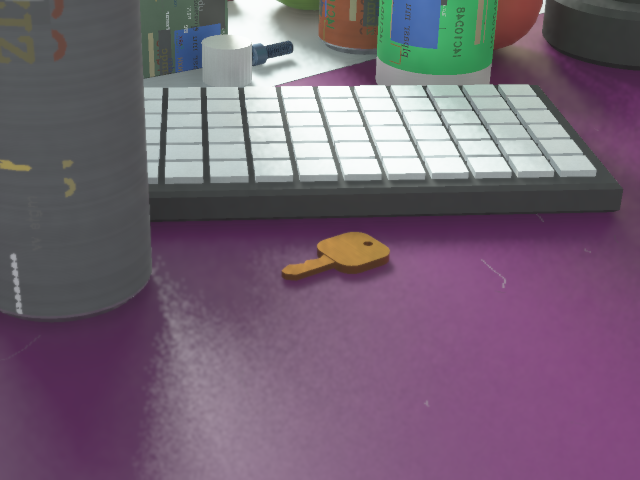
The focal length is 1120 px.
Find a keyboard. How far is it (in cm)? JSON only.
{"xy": [366, 153], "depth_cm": 49.7}
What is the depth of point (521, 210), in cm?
48.2
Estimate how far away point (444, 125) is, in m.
0.54
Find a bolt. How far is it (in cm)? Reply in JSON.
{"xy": [270, 51], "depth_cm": 65.3}
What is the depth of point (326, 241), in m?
0.45
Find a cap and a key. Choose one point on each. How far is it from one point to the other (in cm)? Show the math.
Cap: at (226, 61), depth ≈ 61.0 cm
Key: at (342, 256), depth ≈ 43.9 cm
Offset across the image ≈ 12.0 cm
Depth offset = 61.0 − 43.9 = 17.1 cm
Straight-line distance = √(offset across the image² + depth offset²) = √(12.0² + 17.1²) = 20.9 cm
